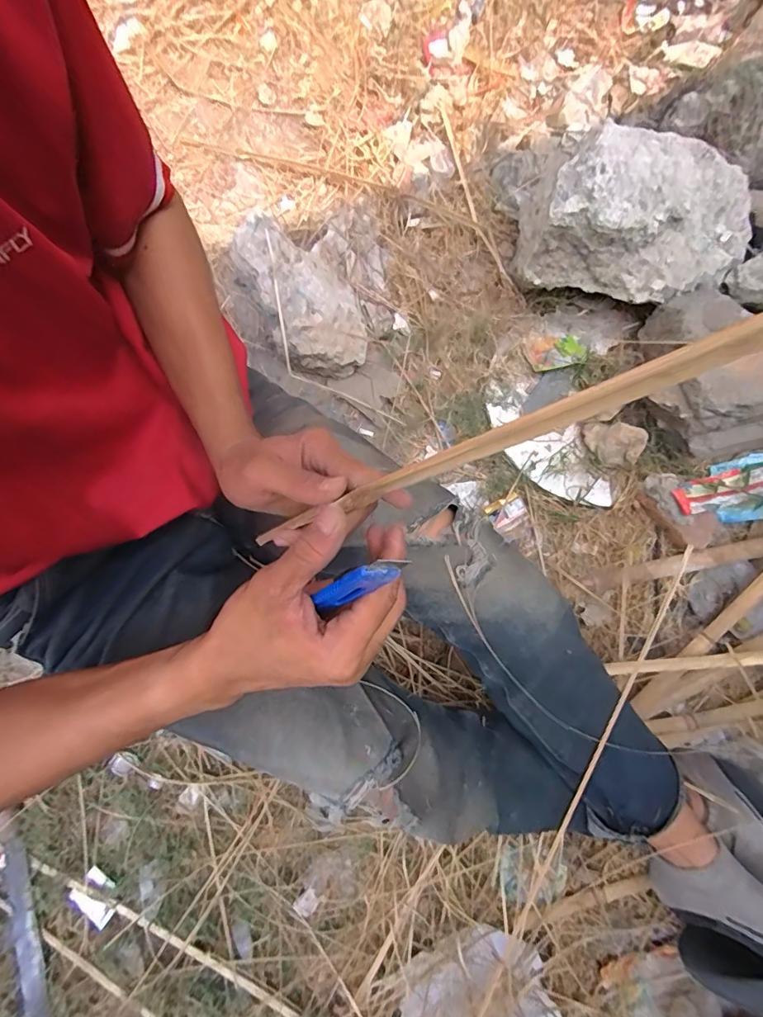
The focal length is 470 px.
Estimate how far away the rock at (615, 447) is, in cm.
79.4
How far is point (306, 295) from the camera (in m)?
0.757
